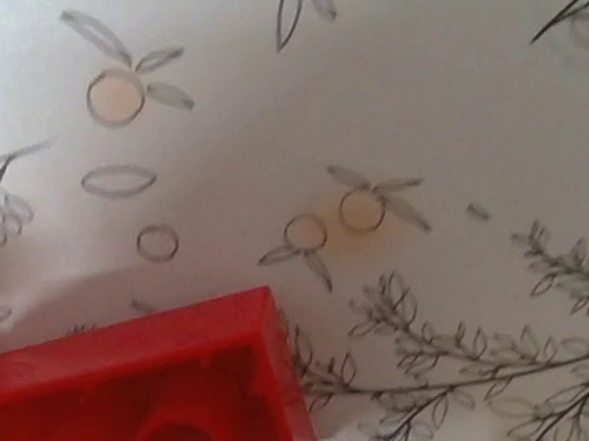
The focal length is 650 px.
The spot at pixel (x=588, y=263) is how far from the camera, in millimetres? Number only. 99
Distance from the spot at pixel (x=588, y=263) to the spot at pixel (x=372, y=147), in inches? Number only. 1.4
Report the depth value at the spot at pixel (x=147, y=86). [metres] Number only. 0.096
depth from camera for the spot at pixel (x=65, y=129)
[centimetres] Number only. 9.8
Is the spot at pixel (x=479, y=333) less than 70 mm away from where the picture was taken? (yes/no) no
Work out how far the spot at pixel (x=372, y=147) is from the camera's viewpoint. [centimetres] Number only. 9.7
